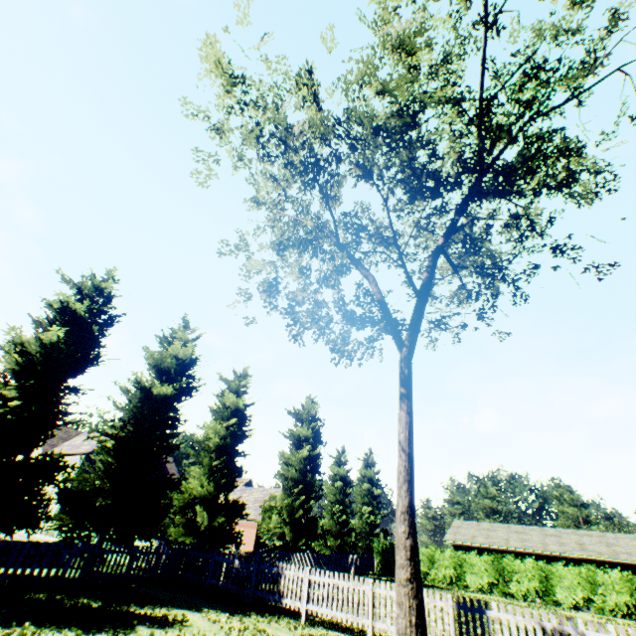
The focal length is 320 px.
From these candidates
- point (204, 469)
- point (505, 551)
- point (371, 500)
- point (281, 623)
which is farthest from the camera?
point (371, 500)

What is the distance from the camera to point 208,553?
14.2 m

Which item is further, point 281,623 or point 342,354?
point 342,354

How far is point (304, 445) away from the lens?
93.5 ft

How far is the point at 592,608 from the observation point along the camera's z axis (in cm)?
2373

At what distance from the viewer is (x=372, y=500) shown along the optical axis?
121ft

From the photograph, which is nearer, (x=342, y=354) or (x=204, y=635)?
(x=204, y=635)

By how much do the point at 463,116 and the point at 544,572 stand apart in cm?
3504

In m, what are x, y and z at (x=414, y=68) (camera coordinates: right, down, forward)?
(3.73, -9.62, 12.23)

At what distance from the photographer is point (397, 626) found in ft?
26.5

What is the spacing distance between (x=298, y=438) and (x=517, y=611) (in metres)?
22.4

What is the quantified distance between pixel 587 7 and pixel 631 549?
126 ft

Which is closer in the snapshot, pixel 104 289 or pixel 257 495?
pixel 104 289

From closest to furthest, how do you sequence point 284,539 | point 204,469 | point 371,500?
point 204,469
point 284,539
point 371,500

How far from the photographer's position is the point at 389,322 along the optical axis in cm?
1291

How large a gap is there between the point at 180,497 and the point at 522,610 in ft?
71.8

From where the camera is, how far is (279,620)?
10.7 m

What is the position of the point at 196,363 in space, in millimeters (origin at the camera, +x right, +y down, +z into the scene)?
(-7321, 2719, 19125)

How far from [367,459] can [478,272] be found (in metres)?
31.5

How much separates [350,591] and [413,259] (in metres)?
14.6

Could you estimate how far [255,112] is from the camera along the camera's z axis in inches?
358

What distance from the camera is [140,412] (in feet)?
52.6

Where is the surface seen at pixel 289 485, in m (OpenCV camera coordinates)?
(-2.54, 14.99, 28.47)
